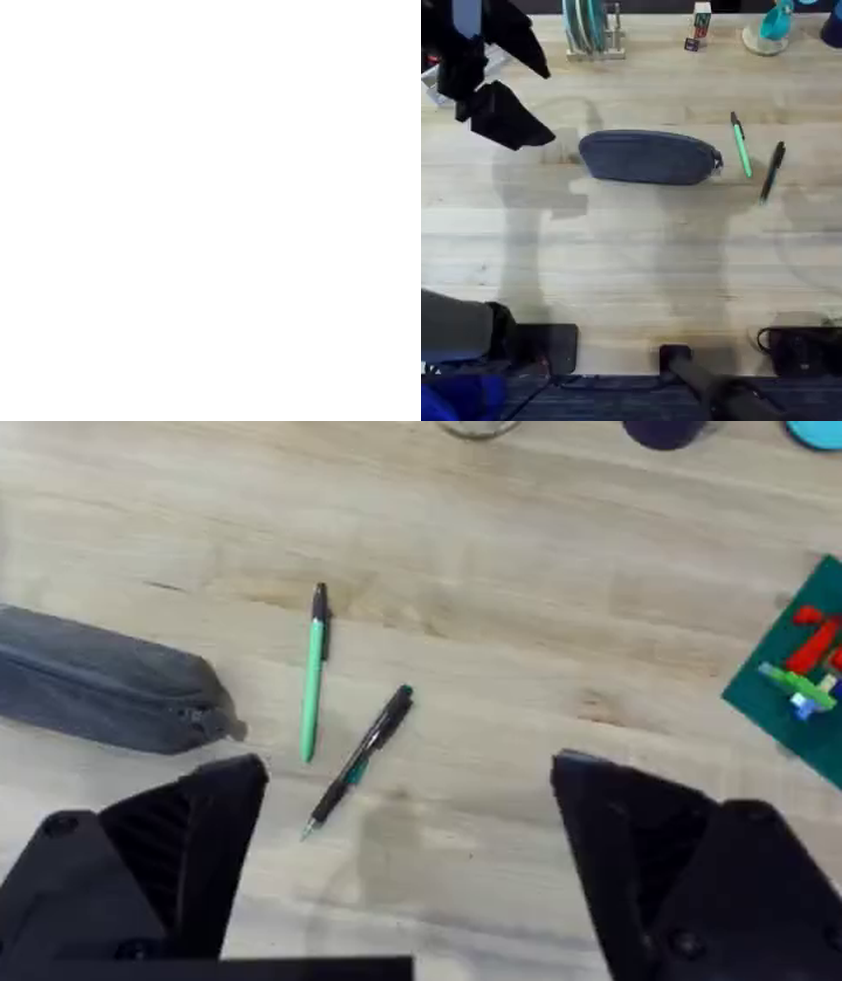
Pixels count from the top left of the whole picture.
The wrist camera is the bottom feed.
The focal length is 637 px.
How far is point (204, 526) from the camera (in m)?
0.532
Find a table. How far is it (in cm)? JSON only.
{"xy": [571, 614], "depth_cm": 52.8}
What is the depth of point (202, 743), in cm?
49.9
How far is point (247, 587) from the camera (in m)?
0.525
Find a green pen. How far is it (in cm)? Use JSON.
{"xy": [314, 674], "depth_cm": 50.8}
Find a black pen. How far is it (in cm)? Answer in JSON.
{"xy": [364, 757], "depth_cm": 50.2}
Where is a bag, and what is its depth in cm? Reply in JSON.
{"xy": [58, 681], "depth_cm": 41.5}
